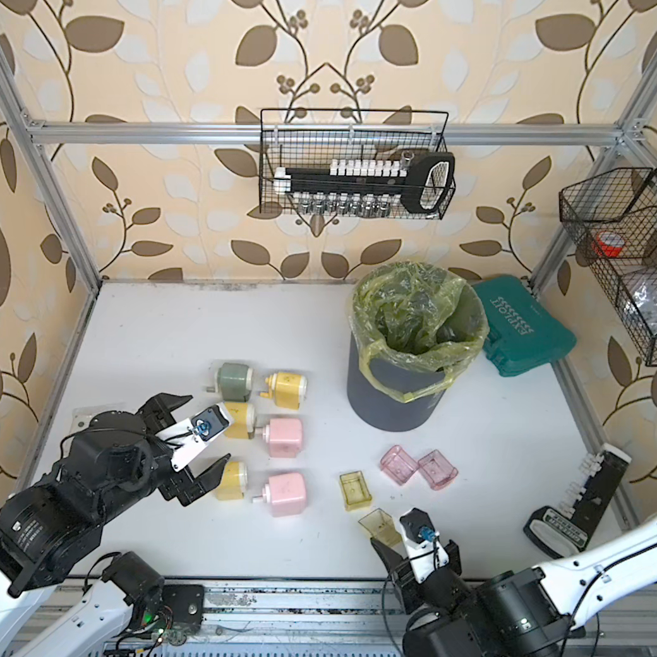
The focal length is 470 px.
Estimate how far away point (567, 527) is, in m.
0.827
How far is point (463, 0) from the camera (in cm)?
77.3
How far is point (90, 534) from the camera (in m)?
0.449
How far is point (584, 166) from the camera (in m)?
1.002
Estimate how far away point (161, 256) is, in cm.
121.2
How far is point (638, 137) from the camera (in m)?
0.897
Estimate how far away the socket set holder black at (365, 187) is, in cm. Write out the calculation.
Real size ≈ 11.3 cm
Edges: (364, 158), (366, 216)
Size in pixels = √((366 - 364)² + (216 - 158)²) = 58 px
Distance from the camera = focal length · real size / size in pixels = 470 · 11.3 / 58 = 91.6 cm
